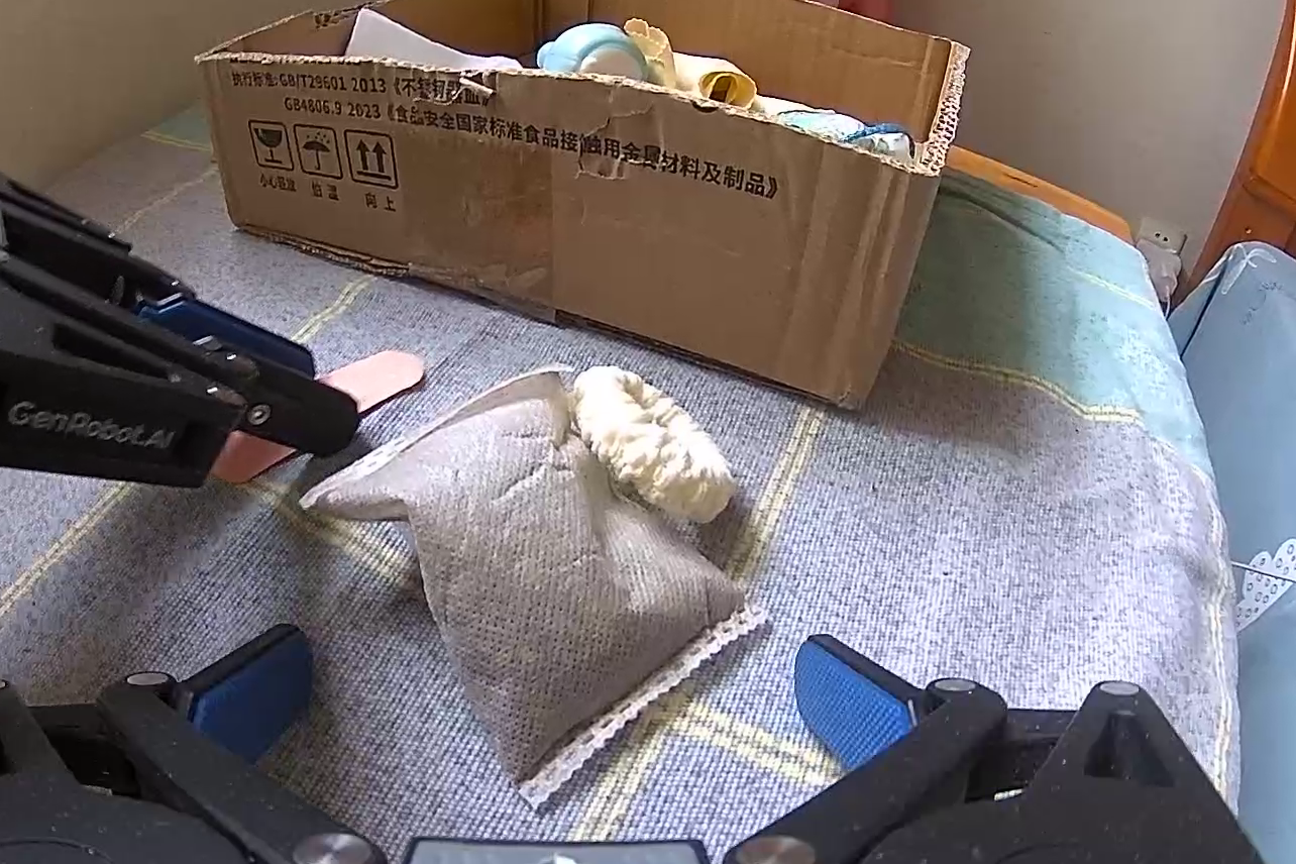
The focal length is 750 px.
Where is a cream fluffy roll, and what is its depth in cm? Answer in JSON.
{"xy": [652, 451], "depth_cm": 16.1}
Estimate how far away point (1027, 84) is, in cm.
88.6
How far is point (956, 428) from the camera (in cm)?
20.4
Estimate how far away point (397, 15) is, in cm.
31.0
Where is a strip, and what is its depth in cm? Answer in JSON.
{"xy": [379, 374], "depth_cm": 22.0}
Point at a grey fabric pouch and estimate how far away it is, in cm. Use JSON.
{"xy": [562, 566], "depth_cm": 14.3}
